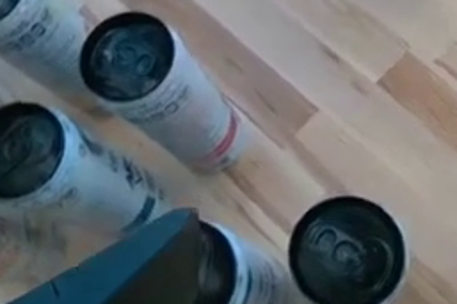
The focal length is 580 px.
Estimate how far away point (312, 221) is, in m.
0.278
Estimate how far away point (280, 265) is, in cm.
40.2
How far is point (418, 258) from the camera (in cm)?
41.0
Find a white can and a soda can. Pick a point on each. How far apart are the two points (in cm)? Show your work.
White can: pixel (146, 77), depth ≈ 31.0 cm
Soda can: pixel (47, 169), depth ≈ 30.0 cm
Difference in the image plane ≈ 7.0 cm
Depth difference = 31.0 - 30.0 = 1.0 cm
Distance = √(difference in the image plane² + depth difference²) = √(7.0² + 1.0²) = 7.1 cm
